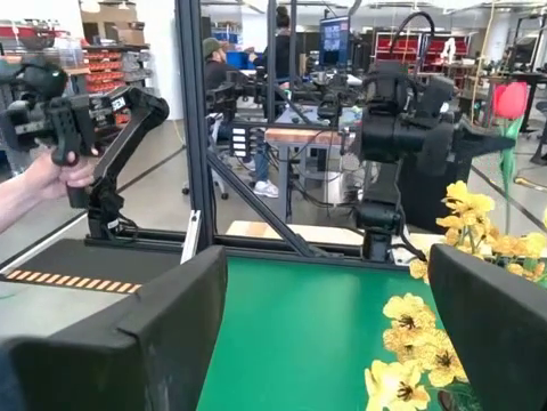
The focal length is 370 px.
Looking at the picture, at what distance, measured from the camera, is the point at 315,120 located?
90.58 inches

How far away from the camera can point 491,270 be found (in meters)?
0.086

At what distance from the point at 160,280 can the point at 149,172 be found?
4.146 m

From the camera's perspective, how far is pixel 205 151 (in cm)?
72.5

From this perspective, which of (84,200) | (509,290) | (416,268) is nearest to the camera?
(509,290)

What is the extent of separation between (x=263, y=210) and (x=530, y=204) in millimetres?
3364

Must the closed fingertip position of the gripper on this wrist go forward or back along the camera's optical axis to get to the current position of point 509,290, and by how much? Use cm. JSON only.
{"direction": "back", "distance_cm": 3.4}

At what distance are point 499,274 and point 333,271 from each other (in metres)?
0.682

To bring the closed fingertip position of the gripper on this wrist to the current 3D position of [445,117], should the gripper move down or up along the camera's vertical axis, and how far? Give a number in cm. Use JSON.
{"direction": "up", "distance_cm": 13.8}

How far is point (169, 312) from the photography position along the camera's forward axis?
0.070 meters

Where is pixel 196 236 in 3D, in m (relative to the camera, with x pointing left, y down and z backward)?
(0.156, 0.064, -0.761)

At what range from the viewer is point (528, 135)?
5.062 m

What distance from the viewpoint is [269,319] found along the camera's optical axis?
2.032 ft

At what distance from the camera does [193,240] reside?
754 mm

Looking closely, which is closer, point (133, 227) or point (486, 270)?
point (486, 270)

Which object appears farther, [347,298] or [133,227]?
[133,227]

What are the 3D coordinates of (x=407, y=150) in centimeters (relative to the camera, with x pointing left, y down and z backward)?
(-19.5, -8.0, -53.0)

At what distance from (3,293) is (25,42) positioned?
2.910 m

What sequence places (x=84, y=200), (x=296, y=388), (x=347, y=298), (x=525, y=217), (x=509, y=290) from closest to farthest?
(x=509, y=290)
(x=296, y=388)
(x=347, y=298)
(x=84, y=200)
(x=525, y=217)

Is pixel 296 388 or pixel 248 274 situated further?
pixel 248 274

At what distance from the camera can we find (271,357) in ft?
1.767

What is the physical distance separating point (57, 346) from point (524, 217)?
11.887ft

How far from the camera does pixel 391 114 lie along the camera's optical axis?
1.763 feet

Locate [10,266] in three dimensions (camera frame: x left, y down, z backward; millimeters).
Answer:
(1608, 374, -2314)

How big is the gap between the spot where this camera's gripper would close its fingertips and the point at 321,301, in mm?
577

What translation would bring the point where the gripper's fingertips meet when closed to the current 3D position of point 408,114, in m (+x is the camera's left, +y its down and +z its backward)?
(-0.180, -0.148, -0.416)

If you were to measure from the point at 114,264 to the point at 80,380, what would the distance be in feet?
2.660
